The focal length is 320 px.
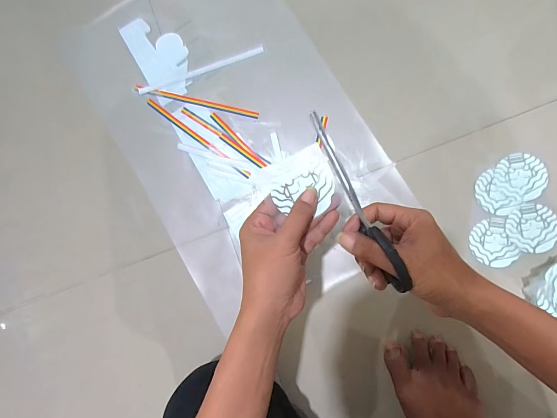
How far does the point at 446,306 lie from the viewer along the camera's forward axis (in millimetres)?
308

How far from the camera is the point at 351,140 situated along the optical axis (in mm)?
498

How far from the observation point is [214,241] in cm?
51.2

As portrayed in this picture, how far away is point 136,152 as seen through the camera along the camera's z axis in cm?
54.0

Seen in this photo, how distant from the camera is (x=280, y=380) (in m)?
0.483

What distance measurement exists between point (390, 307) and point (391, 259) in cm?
19.8

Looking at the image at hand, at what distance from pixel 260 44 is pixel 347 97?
16.6 cm

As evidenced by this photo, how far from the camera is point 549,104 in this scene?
1.513 feet

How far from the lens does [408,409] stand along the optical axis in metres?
0.427

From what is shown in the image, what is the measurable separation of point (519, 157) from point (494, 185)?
0.171 feet

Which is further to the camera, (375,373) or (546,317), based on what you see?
(375,373)

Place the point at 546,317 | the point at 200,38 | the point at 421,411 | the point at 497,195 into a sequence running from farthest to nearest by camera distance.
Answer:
the point at 200,38, the point at 497,195, the point at 421,411, the point at 546,317

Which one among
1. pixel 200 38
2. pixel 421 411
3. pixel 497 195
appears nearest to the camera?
pixel 421 411

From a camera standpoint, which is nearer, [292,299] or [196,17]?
[292,299]

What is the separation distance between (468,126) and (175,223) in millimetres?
472

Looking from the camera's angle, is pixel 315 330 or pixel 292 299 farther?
pixel 315 330

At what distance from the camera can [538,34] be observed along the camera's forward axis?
458 millimetres

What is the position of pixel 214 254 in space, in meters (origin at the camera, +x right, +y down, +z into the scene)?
(-0.100, 0.072, 0.510)

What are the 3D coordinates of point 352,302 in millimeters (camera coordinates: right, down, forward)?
(109, 137, 478)

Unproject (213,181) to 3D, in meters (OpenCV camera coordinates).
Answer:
(-0.105, -0.045, 0.525)

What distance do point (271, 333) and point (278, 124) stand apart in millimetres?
325

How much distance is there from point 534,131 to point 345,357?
0.422 m

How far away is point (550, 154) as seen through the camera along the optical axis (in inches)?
17.89
